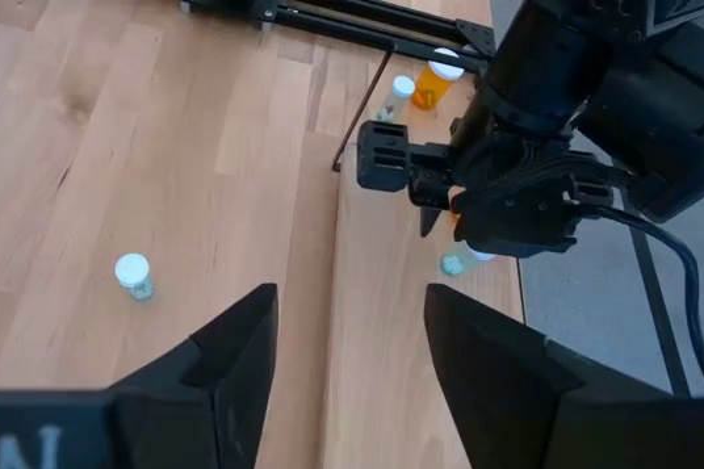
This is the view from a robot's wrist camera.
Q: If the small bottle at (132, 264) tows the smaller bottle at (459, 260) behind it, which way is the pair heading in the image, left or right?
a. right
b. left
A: b
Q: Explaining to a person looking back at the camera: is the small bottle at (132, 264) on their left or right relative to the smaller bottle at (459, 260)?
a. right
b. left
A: a
